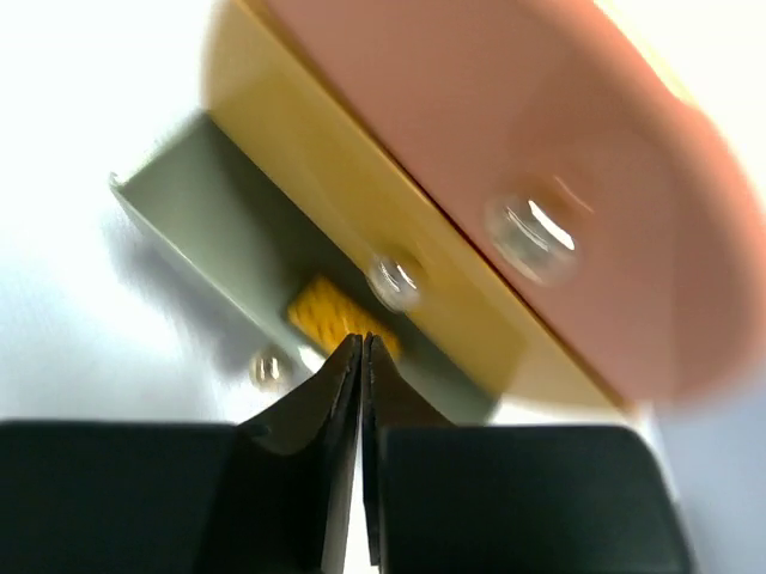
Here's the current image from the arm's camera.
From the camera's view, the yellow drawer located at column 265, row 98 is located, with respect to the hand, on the left.
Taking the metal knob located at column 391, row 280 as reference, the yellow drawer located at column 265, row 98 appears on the left side in the photo.
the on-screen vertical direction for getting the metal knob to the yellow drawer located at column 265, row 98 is up
